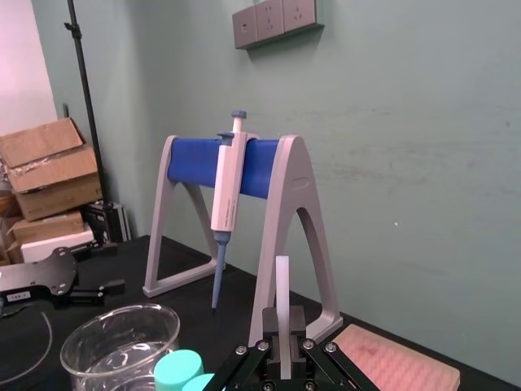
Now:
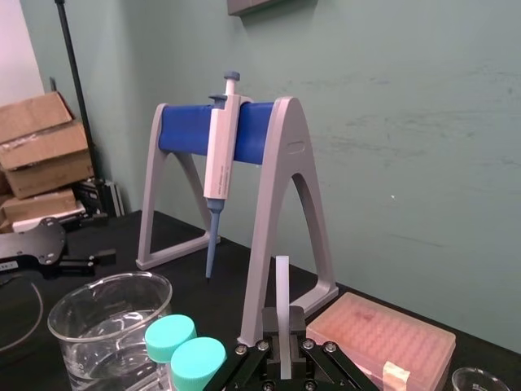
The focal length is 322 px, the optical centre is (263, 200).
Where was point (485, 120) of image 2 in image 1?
[485, 151]
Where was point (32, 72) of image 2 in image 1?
[47, 98]
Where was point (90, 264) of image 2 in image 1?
[100, 294]
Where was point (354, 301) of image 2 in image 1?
[358, 334]
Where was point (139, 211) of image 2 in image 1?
[147, 237]
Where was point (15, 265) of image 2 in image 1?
[28, 296]
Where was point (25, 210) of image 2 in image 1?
[34, 232]
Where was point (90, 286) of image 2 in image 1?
[101, 318]
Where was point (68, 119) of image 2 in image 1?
[79, 143]
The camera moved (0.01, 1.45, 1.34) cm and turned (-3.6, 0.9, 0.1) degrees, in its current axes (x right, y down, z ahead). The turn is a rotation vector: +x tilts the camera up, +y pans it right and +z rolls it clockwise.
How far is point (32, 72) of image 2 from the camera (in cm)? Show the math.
Same point in image 1: (47, 98)
Lens distortion: small
Corrected for the turn = (47, 98) rotated by (3.6, -0.9, -0.1) degrees = (34, 74)
Disparity in x = 34 - 32 = 2 px, too small to triangulate
Depth: about 220.2 cm
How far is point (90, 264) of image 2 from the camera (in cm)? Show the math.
Same point in image 1: (100, 294)
Lens distortion: small
Corrected for the turn = (100, 294) rotated by (3.6, -0.9, -0.1) degrees = (96, 273)
Disparity in y = 273 - 264 = 9 px, too small to triangulate
Depth: about 36.2 cm
